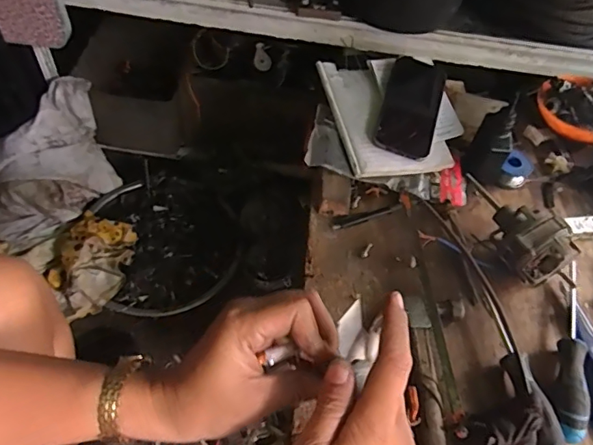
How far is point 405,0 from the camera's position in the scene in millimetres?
731

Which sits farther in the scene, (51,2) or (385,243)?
(51,2)

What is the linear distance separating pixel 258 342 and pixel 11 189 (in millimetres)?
797

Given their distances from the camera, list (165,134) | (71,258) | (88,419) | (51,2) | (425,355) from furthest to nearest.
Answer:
(165,134) → (71,258) → (51,2) → (425,355) → (88,419)

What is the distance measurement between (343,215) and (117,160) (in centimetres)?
69.1

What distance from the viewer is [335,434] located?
0.27 meters

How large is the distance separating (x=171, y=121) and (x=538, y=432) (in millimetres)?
796

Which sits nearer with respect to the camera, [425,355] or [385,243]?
[425,355]

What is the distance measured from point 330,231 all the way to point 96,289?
437mm

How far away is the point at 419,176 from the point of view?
2.290ft

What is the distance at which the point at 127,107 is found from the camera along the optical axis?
93.3 cm

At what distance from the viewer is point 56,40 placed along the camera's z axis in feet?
2.63

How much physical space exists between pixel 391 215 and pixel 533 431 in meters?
0.30

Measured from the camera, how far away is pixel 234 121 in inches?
39.16

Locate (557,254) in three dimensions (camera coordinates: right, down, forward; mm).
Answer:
(304, 37, 574)

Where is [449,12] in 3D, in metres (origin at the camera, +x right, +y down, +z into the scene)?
(0.227, -0.312, 0.733)

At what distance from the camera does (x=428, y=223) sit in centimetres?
66.1

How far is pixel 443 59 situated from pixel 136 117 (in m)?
0.57

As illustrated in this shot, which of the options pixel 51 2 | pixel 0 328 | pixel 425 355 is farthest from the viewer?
pixel 51 2

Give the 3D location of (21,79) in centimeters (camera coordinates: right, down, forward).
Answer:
(-55.2, -28.8, 99.0)

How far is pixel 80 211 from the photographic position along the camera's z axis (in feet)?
3.06

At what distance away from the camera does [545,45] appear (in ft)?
2.63

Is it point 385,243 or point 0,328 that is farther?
point 385,243
